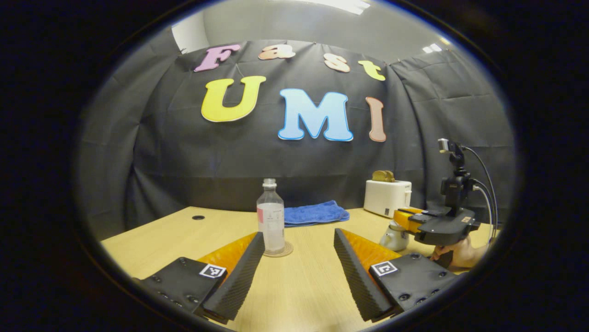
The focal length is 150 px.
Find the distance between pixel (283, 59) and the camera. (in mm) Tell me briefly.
The z-distance from the camera to pixel (283, 59) is 697mm.
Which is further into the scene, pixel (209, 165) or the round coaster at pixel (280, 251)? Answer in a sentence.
Measured from the camera, the farther of pixel (209, 165) and the round coaster at pixel (280, 251) is pixel (209, 165).
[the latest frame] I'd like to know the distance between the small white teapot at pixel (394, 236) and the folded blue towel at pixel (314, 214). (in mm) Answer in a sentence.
Measured point to point, the small white teapot at pixel (394, 236) and the folded blue towel at pixel (314, 214) are 353mm apart.
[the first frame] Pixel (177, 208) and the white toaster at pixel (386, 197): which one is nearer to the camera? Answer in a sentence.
Checking pixel (177, 208) against the white toaster at pixel (386, 197), the one with less depth is the white toaster at pixel (386, 197).
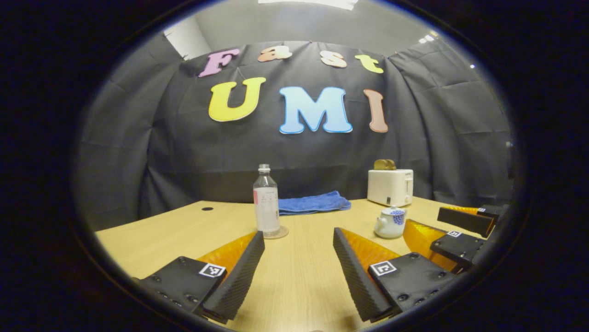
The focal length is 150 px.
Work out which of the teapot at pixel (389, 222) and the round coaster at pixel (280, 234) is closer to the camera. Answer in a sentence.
Of the two, the teapot at pixel (389, 222) and the round coaster at pixel (280, 234), the one nearest the camera is the teapot.
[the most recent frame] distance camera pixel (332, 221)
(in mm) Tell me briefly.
Measured from the camera, pixel (332, 221) is 466mm away.
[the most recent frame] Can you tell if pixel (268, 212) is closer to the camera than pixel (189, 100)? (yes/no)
Yes.
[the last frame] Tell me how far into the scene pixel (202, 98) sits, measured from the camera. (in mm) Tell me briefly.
Pixel (202, 98) is at a depth of 709mm.
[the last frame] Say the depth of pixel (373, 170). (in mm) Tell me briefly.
The photo places pixel (373, 170) at a depth of 631mm.
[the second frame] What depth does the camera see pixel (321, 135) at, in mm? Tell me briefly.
Looking through the camera, pixel (321, 135) is about 717mm away.
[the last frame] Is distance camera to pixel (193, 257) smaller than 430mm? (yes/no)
Yes.
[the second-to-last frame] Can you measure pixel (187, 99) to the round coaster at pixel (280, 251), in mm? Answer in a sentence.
distance from pixel (187, 99) to the round coaster at pixel (280, 251) is roughly 971mm
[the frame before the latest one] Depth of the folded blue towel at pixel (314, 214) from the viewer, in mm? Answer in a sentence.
The camera's distance to the folded blue towel at pixel (314, 214) comes out to 577mm.
